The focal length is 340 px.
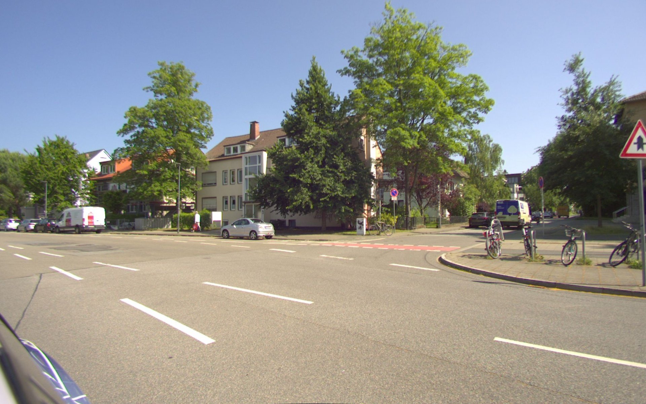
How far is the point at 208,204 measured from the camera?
126 ft

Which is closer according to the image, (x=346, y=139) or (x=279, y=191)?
(x=279, y=191)

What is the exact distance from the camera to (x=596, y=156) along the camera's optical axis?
816 inches

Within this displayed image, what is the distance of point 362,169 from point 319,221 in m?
6.39

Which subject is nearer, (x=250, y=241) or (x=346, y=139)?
(x=250, y=241)

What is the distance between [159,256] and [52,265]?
3.17 m

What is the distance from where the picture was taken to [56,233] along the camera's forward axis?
109 feet

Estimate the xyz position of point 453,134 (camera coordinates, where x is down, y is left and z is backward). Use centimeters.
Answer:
(-484, -1020, -2523)

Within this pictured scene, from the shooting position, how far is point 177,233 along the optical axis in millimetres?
31775

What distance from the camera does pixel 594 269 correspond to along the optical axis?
8262 mm

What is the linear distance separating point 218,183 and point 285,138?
9.76 m

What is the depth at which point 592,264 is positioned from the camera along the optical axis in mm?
8908

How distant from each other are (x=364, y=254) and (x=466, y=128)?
18.4 metres

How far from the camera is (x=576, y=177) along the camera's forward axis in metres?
19.1

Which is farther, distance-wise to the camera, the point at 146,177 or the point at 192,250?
the point at 146,177

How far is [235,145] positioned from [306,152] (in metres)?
14.0

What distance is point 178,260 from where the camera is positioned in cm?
1101

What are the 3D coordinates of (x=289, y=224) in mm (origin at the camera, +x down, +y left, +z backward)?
(2240, 2736, -32796)

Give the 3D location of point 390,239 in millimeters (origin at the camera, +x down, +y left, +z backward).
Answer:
(2233, -4365, -20205)

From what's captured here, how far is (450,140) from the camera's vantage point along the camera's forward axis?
24076 mm

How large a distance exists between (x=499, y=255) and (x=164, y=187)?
1186 inches

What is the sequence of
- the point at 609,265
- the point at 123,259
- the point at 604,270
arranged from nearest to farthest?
the point at 604,270 < the point at 609,265 < the point at 123,259

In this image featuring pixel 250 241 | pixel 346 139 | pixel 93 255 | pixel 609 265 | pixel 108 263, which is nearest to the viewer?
pixel 609 265
